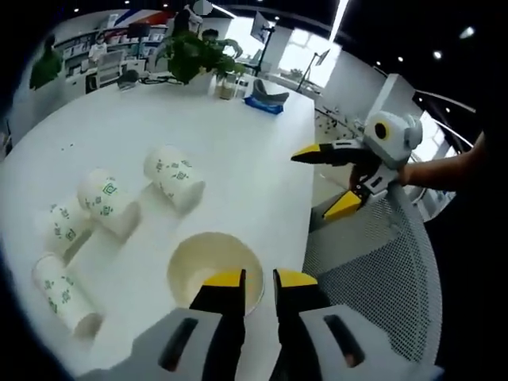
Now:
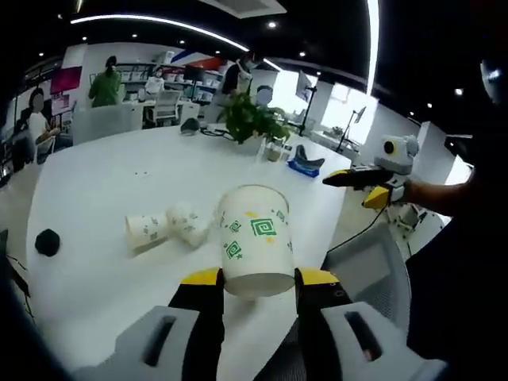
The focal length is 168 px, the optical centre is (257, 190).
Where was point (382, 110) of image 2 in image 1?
[346, 56]
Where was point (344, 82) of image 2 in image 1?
[304, 27]
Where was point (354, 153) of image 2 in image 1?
[315, 94]
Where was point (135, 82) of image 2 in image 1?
[77, 56]
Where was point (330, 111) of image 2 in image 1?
[288, 55]
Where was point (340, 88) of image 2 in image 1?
[300, 33]
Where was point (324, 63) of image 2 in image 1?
[283, 9]
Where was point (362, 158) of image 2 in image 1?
[324, 100]
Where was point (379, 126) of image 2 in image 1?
[341, 71]
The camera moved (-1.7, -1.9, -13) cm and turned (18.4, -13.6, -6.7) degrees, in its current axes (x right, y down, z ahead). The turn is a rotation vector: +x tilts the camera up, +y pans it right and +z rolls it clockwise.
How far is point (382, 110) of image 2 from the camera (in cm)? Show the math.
Match in image 1: (346, 56)
Lens distortion: too large to triangulate
Estimated depth ≈ 384.4 cm
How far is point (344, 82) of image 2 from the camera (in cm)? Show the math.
Match in image 1: (304, 27)
Lens distortion: too large to triangulate
Estimated depth ≈ 424.5 cm
